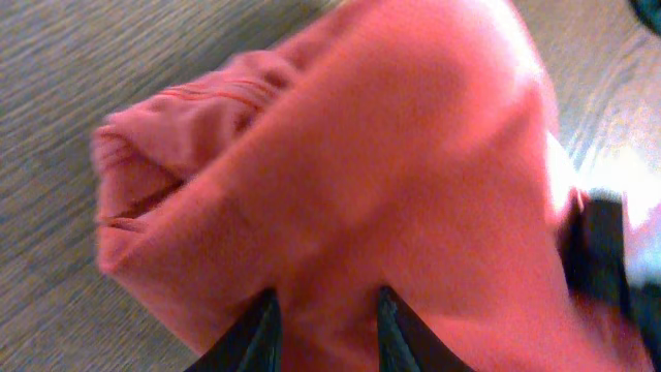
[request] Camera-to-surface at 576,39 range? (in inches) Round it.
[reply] That's 10 inches.
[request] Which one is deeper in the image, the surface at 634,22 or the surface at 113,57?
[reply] It's the surface at 634,22.
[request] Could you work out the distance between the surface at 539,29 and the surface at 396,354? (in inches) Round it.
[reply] About 10 inches, straight-line.
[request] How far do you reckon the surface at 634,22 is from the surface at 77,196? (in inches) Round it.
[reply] The distance is about 16 inches.
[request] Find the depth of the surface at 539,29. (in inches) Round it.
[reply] Depth: 9 inches.
